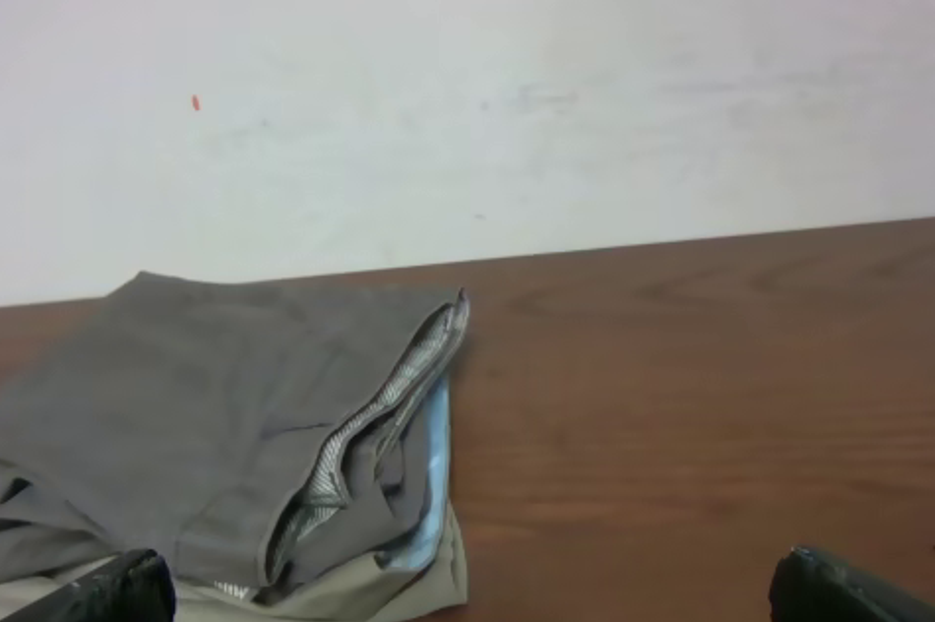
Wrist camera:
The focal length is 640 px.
How far does the TCP still need to travel forward to reach the level of the fabric at (x=144, y=445)? Use millimeters. Tell me briefly.
Approximately 173 mm.
Is the target, the fabric at (x=144, y=445), left or right of where the fingers are? Tell me briefly.
It's left for the fabric at (x=144, y=445).
